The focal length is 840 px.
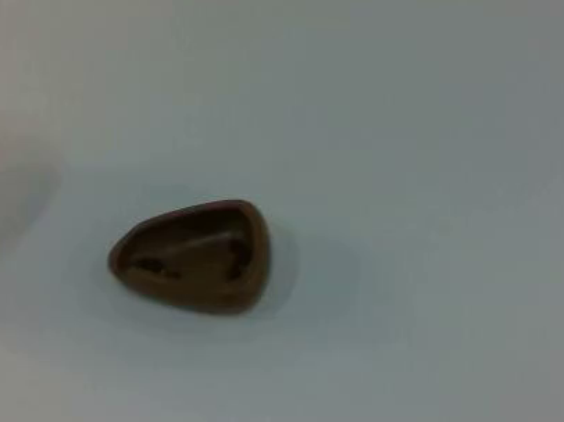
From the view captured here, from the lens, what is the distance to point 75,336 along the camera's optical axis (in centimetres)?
48.3

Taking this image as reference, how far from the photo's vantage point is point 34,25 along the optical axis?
70.2 cm

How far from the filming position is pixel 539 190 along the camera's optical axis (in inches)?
21.34

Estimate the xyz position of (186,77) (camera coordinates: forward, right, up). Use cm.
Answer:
(64.6, -7.2, 10.1)

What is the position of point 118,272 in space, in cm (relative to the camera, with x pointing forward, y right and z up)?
(49.1, -9.5, -3.6)

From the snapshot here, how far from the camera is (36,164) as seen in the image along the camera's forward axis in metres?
0.587

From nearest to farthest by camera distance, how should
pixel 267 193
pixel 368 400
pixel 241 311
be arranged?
pixel 368 400, pixel 241 311, pixel 267 193

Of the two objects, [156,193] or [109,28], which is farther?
[109,28]

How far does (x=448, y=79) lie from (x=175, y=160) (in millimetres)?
207

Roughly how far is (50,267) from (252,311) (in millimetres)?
131

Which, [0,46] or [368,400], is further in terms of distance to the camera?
[0,46]

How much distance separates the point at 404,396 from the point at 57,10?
1.489 ft

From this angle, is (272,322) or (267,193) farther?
(267,193)

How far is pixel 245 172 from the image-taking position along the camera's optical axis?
570mm

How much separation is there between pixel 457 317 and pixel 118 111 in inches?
11.54

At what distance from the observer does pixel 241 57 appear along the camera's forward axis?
65.8cm

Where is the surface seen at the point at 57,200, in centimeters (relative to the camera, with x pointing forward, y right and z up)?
(56.1, -14.8, 0.7)

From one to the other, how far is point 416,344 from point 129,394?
0.522 feet

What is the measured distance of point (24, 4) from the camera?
723 millimetres

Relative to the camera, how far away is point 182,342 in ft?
1.562

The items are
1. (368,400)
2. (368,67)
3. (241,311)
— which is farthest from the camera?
(368,67)

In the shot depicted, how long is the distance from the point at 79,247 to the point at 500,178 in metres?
0.273

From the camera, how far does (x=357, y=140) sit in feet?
1.918
